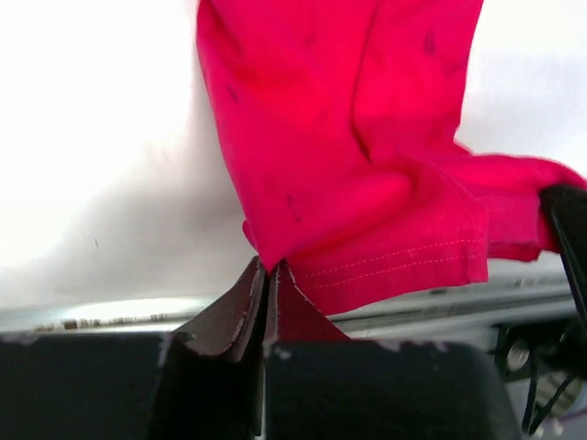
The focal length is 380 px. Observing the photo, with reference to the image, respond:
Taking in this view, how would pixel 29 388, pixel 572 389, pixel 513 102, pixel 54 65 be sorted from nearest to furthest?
pixel 29 388 → pixel 54 65 → pixel 513 102 → pixel 572 389

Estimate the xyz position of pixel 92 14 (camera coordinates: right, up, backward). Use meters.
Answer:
(-0.120, 0.123, -0.224)

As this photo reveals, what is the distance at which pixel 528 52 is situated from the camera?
34.0cm

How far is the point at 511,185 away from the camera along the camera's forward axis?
20.4 centimetres

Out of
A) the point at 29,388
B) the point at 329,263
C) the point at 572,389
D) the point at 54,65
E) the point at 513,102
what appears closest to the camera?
the point at 29,388

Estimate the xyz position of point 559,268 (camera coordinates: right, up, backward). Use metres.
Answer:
(0.282, -0.052, -0.407)

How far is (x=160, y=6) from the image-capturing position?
236 mm

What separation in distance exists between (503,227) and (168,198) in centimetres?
20.0

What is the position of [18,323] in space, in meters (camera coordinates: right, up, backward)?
(-0.176, -0.067, -0.239)

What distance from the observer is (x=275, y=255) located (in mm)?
143

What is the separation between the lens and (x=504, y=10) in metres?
0.324

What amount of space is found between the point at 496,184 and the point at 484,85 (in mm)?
171

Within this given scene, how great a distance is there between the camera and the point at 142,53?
0.237m

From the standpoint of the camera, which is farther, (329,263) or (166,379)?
(329,263)

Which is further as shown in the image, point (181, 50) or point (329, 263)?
point (181, 50)

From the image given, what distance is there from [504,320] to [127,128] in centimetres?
38.8

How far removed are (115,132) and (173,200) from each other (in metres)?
0.056

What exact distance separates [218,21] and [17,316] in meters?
0.226

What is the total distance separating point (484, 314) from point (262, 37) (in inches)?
12.87

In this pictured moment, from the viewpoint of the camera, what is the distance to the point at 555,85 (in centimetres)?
35.7

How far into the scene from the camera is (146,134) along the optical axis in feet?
0.804

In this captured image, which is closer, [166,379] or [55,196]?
[166,379]

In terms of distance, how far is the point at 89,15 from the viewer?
0.223 metres
